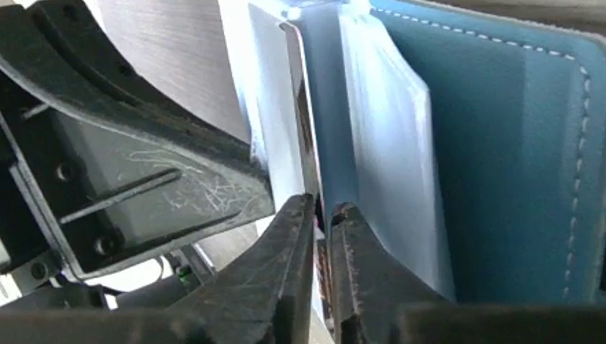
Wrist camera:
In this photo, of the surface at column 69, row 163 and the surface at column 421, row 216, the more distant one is the surface at column 69, row 163.
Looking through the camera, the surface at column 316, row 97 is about 5.6 in away.
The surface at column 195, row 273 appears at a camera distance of 18.3 in.
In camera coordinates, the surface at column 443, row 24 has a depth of 4.1 in.
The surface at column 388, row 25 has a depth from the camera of 4.8 in.
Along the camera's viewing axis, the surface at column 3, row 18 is 8.1 in out.
